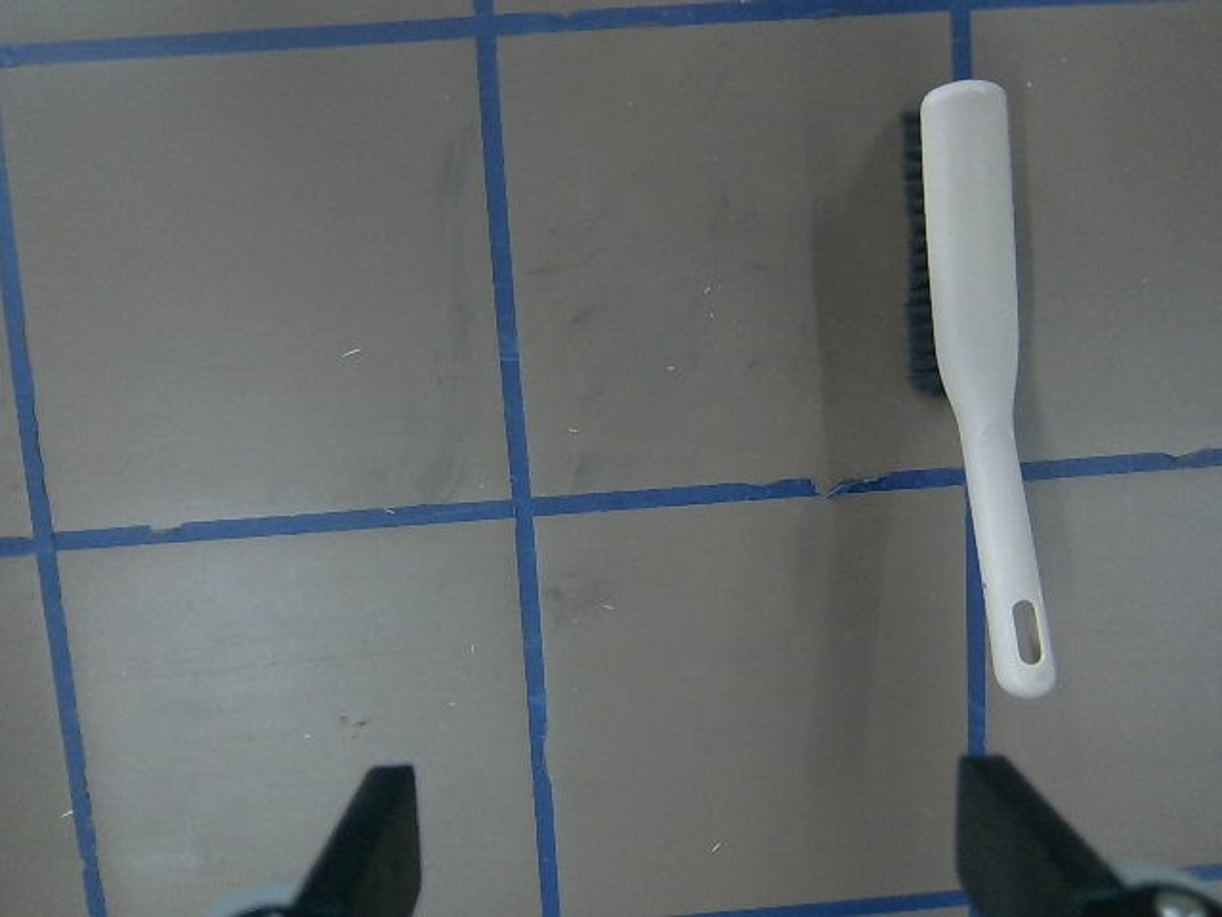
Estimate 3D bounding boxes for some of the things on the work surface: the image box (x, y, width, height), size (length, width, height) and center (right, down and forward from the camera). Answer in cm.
- white brush: [920, 80, 136, 617], [26.4, 3.8, 9.2], [16.7, -3.5, 41.2] cm

